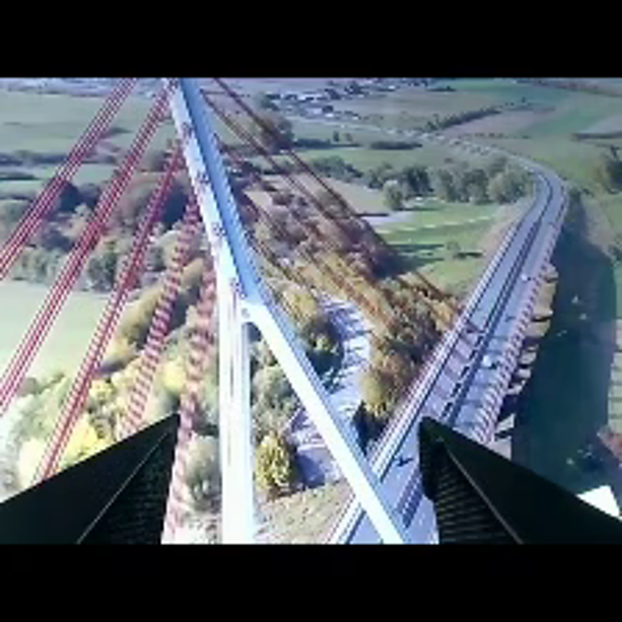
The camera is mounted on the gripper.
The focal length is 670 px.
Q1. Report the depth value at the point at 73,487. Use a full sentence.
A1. The point at 73,487 is at a depth of 11.7 centimeters.

